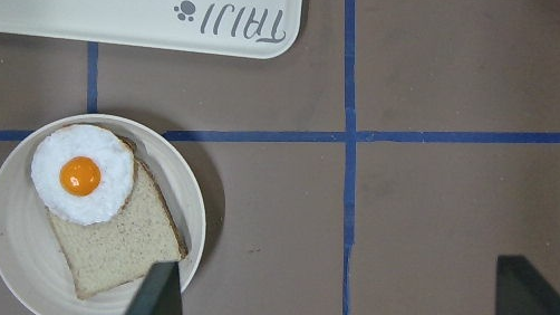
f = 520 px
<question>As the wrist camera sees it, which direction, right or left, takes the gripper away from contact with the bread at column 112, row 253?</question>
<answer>Right.</answer>
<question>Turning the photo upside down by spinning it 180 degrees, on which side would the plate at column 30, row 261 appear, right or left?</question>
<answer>Right.</answer>
